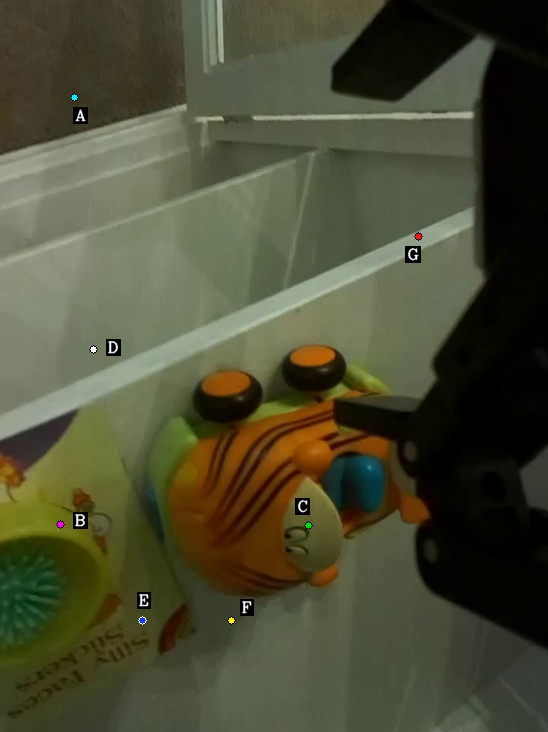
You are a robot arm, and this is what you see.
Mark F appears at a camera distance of 30.4 cm.
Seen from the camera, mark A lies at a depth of 75.9 cm.
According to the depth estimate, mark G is 29.2 cm from the camera.
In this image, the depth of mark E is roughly 27.2 cm.
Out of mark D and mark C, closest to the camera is mark C.
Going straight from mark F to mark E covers 5.4 cm.
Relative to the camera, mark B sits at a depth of 20.4 cm.
